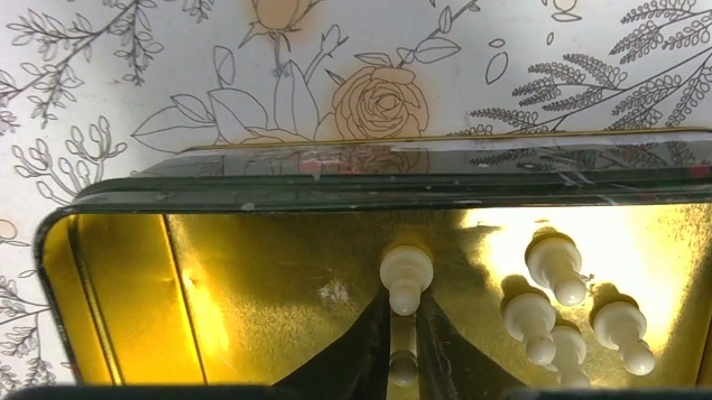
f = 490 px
Q: How long is the small cream pawn at column 618, row 323 at its longest point? Use meters. No need to be exact.
A: 0.02 m.
Q: Camera distance of the small cream pawn at column 618, row 323? Use meters. No need to be exact.
A: 0.15 m.
